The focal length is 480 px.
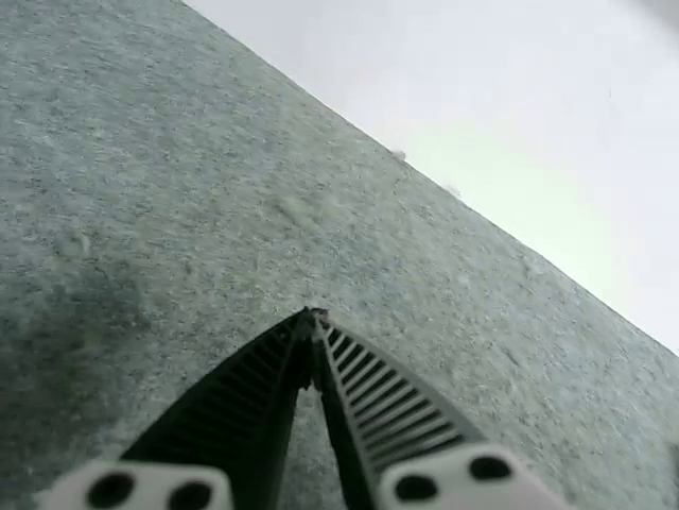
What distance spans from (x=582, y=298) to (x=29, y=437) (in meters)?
0.453

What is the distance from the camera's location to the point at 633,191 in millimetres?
420

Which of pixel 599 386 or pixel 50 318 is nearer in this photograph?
pixel 50 318

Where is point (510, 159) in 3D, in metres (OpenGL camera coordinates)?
(0.157, 0.087, -0.437)

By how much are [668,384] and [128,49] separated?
539 mm

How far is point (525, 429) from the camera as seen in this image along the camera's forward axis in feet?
0.981

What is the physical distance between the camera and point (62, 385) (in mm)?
184

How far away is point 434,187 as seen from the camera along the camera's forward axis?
45.9 cm

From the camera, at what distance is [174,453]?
0.257 ft

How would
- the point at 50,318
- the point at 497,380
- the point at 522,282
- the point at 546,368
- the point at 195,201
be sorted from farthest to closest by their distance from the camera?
the point at 522,282 → the point at 546,368 → the point at 497,380 → the point at 195,201 → the point at 50,318

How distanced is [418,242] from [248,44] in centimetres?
24.9

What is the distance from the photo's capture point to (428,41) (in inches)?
15.92

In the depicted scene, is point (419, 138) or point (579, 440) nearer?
point (579, 440)

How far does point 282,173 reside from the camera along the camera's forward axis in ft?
1.149

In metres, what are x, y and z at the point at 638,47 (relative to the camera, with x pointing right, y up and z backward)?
(0.226, 0.157, -0.361)

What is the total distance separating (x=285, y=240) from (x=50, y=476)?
0.177m

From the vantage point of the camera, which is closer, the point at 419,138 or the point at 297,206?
the point at 297,206

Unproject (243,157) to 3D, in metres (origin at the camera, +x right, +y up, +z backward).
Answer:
(-0.068, 0.069, -0.340)

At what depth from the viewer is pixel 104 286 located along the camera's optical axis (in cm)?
22.1

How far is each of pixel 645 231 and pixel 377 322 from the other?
0.974 feet

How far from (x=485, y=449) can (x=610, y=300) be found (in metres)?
0.474

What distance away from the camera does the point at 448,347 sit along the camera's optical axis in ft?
1.028

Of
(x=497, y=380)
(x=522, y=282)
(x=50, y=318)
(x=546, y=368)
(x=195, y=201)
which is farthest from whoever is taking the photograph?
(x=522, y=282)
